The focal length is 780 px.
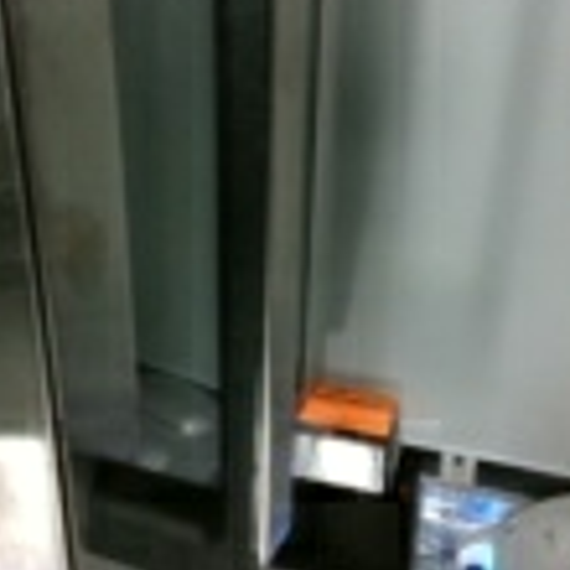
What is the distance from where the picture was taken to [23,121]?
0.528 feet

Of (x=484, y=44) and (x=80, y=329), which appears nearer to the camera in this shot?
(x=80, y=329)

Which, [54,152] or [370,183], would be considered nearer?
[54,152]

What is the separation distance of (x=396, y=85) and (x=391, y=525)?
0.33 m

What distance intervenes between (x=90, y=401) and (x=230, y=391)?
0.04 metres

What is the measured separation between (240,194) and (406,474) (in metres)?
0.44

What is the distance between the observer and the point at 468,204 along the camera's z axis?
1.141ft

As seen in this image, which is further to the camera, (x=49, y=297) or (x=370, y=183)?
(x=370, y=183)

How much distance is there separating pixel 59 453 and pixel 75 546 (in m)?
0.03

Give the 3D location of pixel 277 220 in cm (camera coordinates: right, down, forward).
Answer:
(-0.2, -1.3, 15.8)

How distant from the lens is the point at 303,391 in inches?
15.04

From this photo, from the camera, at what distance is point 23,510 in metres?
0.20

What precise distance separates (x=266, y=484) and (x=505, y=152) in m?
0.21

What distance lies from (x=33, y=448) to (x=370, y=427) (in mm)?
237

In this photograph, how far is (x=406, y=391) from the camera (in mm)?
396

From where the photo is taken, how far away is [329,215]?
35.8cm

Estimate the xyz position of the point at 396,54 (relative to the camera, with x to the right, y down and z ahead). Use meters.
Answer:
(0.047, -0.096, 0.331)

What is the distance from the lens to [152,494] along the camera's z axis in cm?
19.7

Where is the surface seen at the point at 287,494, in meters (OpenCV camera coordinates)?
(0.001, 0.052, 0.195)

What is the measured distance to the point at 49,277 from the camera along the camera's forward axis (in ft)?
0.58

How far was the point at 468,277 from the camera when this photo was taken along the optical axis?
0.36 meters
